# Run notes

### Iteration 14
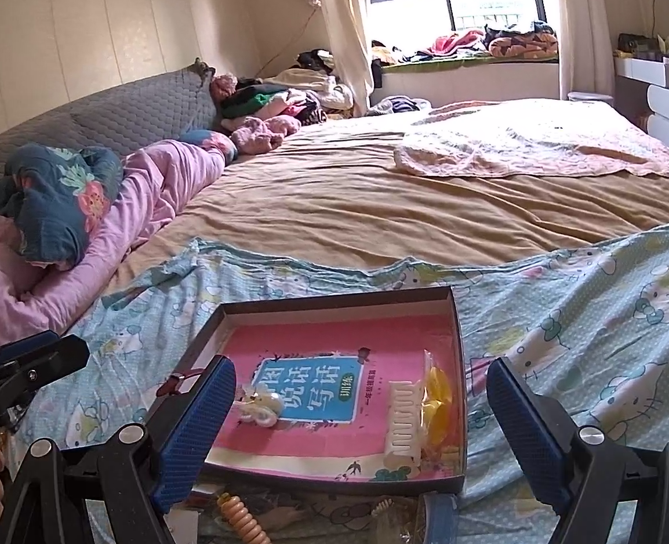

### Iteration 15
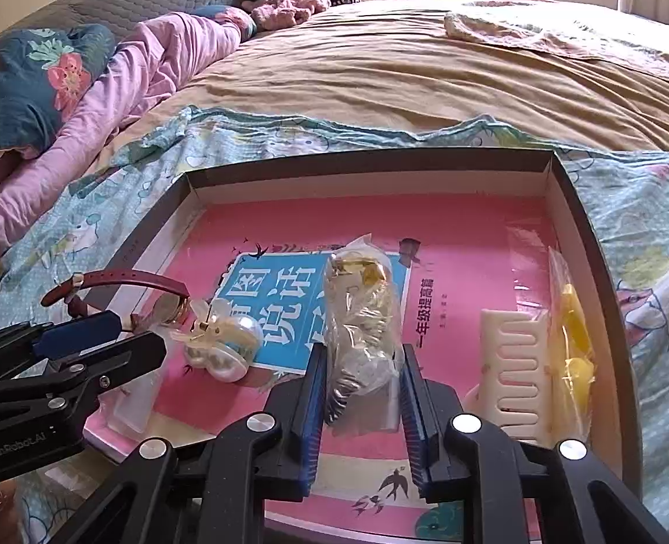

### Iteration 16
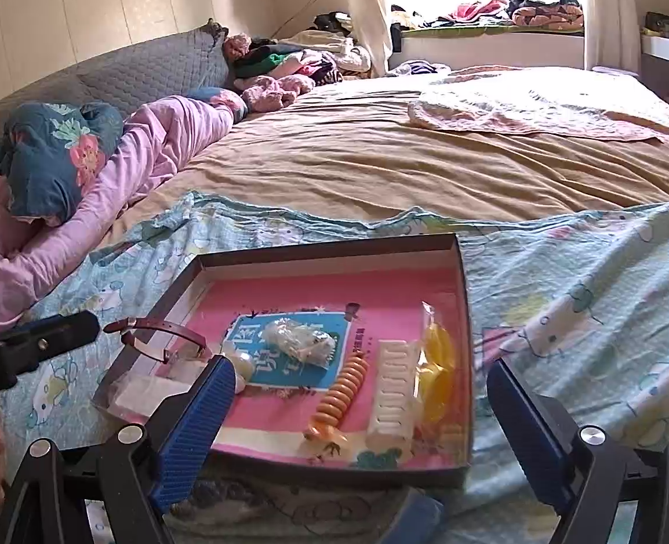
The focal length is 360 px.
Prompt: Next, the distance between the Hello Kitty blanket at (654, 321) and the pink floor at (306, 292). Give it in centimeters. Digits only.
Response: 33.0

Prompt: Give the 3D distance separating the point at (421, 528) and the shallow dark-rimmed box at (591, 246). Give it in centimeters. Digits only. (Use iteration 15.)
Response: 15.3

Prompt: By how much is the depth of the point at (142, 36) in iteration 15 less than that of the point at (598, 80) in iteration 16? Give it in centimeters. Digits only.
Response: 24.0

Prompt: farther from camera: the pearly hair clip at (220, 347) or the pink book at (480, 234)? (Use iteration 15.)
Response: pink book

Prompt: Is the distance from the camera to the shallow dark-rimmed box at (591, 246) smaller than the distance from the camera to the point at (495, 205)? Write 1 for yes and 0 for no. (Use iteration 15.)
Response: 1

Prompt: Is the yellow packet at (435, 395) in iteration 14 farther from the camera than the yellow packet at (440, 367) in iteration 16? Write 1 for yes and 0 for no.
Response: 1

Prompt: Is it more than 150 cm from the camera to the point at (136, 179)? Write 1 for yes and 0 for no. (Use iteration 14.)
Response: 0

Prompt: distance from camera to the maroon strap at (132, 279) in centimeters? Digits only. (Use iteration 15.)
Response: 18.9

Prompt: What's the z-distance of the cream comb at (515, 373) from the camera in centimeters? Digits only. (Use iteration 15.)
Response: 10.9

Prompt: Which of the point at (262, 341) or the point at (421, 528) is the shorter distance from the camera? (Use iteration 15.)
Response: point at (421, 528)

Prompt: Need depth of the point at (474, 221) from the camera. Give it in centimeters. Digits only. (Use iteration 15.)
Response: 21.8

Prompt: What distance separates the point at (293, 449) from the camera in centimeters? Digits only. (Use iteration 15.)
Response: 7.3

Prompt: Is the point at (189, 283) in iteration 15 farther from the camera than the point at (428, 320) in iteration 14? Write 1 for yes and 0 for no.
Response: 0

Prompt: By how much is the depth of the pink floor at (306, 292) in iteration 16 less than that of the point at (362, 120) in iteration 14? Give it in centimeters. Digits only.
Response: 128.2

